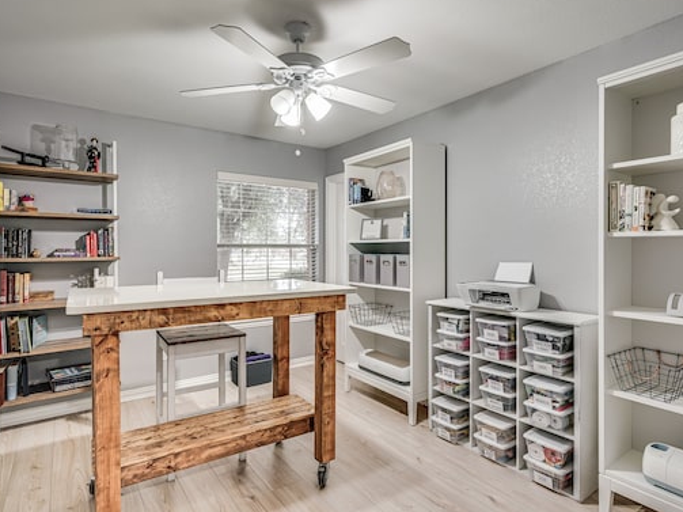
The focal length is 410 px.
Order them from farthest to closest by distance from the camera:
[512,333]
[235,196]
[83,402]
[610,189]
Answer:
[235,196], [83,402], [512,333], [610,189]

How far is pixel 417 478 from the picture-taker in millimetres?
2481

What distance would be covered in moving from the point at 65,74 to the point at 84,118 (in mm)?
711

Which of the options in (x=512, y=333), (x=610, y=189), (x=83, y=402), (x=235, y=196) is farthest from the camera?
(x=235, y=196)

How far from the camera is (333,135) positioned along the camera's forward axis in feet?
14.2

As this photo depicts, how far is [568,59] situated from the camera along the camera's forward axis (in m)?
2.68

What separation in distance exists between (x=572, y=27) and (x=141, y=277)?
11.9 feet

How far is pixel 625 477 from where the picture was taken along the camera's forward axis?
2.13 metres

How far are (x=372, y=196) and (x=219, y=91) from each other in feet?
6.59

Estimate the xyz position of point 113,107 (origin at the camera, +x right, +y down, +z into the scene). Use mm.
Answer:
(-1930, -1250, 3365)

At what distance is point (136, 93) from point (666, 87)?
3.36 m

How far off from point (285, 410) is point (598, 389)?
5.73 feet

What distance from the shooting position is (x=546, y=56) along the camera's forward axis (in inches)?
104

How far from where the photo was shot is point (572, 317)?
250cm

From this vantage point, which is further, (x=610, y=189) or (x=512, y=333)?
(x=512, y=333)

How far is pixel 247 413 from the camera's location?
7.67ft

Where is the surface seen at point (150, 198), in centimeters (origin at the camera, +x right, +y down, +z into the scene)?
(-176, -52, 368)

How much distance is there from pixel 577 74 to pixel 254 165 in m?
2.93

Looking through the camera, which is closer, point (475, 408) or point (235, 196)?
point (475, 408)

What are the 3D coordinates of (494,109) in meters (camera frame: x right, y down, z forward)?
(1.13, -1.09, 3.14)

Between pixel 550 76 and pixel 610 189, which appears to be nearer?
pixel 610 189

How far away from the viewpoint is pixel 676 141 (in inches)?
79.7

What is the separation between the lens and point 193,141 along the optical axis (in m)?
3.92
